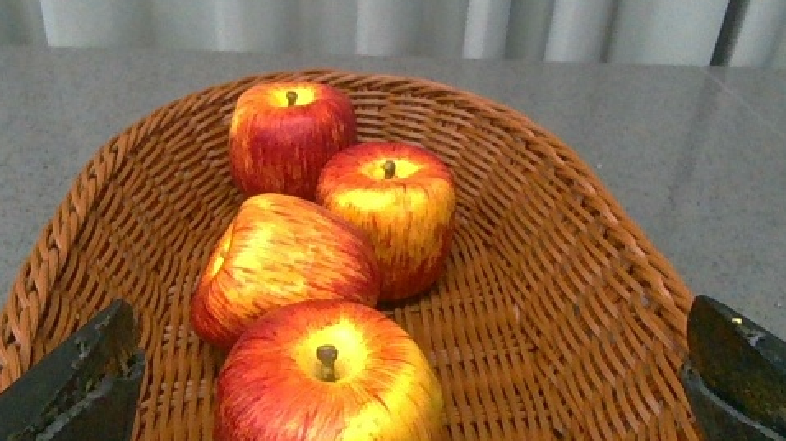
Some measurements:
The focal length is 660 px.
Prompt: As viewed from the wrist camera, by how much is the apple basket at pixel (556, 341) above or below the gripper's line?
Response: 13.1 centimeters down

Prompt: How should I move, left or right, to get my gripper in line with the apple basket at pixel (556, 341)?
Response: right

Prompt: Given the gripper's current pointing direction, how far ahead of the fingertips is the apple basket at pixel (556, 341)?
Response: about 12.5 centimeters

